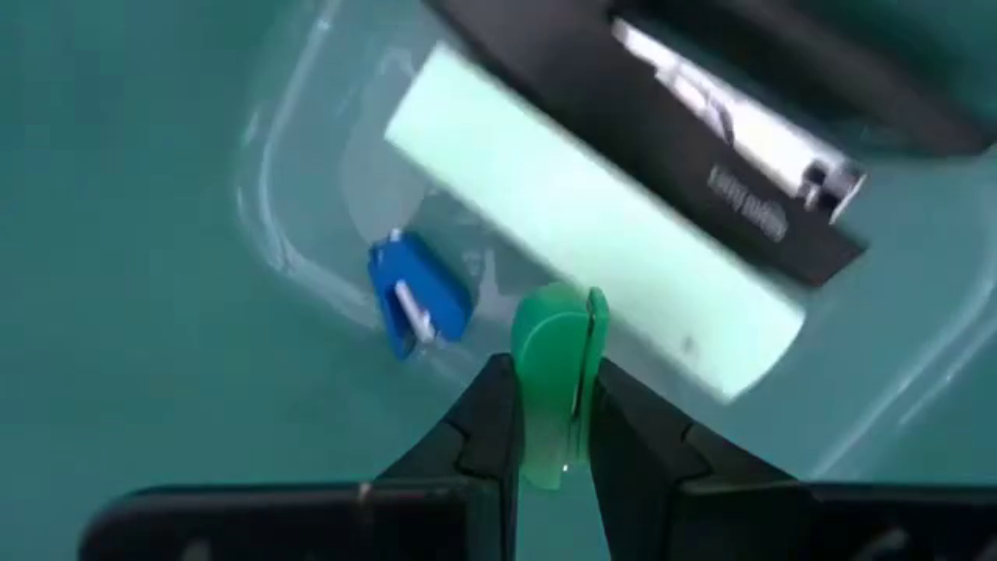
Query: gripper aperture needed for the blue stapler remover at x=424, y=301 in mm?
Result: That'd be about 26 mm.
Query: I need the length of the blue stapler remover at x=424, y=301. [mm]
Result: Approximately 36 mm.
Query: If I'm looking through this camera, how far away is the blue stapler remover at x=424, y=301 in mm?
Result: About 162 mm from the camera.
